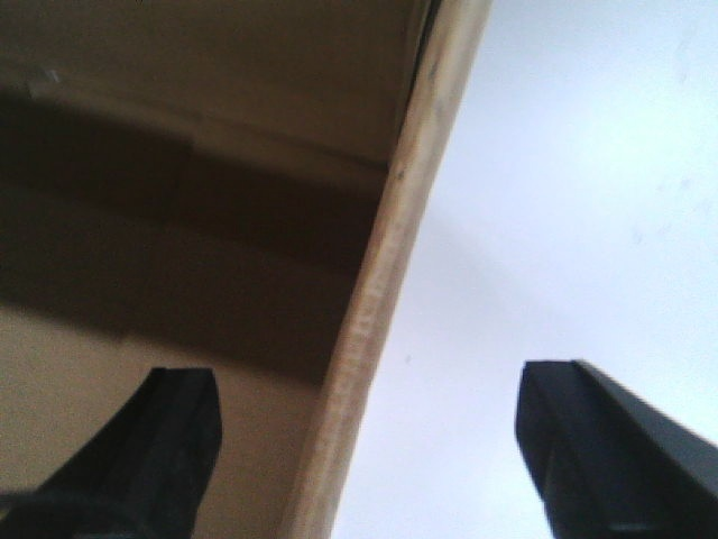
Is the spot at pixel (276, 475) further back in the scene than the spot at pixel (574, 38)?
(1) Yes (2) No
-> 2
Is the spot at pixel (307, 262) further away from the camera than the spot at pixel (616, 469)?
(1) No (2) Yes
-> 2
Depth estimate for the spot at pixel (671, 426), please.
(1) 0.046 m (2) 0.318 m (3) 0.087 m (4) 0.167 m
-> 3
